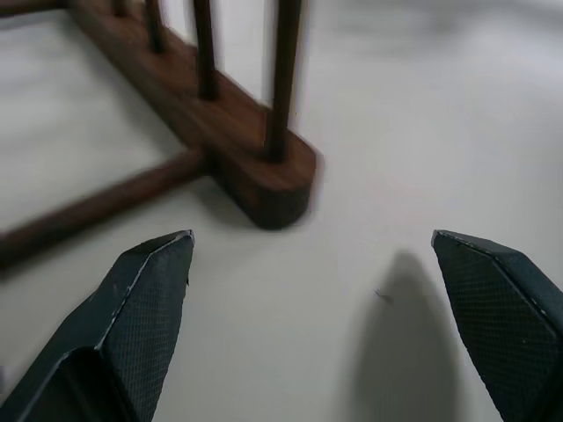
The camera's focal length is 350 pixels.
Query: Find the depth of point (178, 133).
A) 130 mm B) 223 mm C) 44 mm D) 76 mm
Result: A
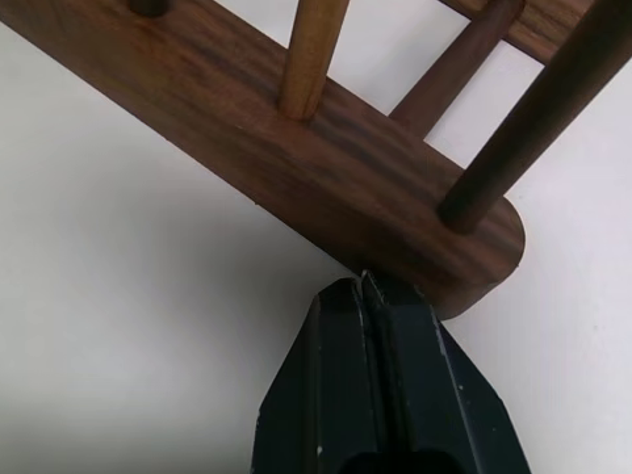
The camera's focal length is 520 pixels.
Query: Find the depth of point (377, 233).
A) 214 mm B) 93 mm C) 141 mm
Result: B
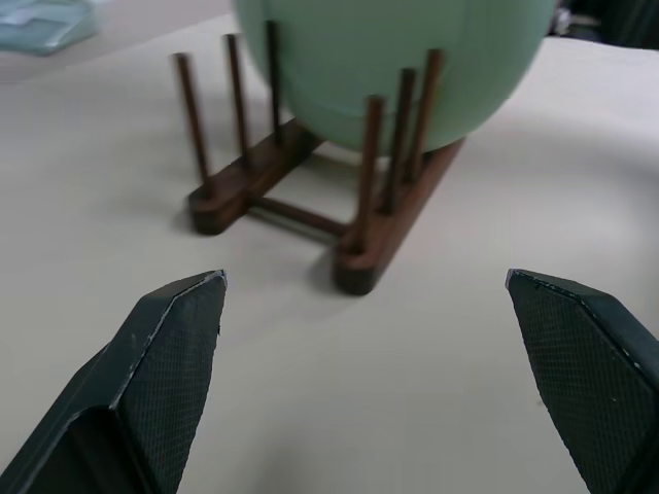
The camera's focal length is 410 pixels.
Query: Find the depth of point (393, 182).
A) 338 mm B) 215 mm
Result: B
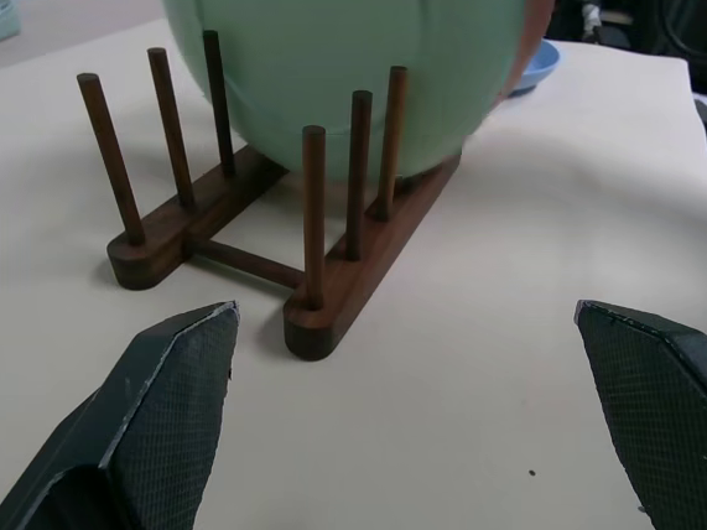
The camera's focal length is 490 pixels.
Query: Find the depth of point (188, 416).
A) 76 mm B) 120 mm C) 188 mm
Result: A
